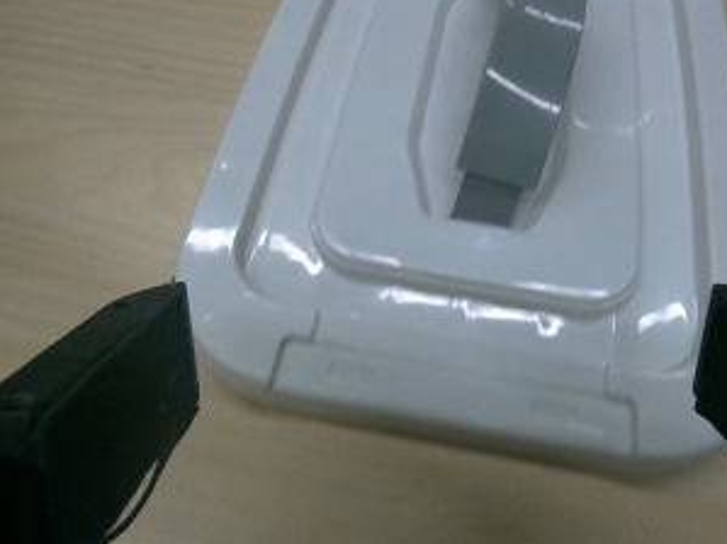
How far back from the lens is the grey handle, in metres? Tell me briefly. Write "missing" for anything that's not in the picture. 0.14 m.
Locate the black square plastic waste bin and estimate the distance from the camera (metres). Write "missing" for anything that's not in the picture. missing
Do you have the lid in sight? Write 1 for yes and 0 for no. 1
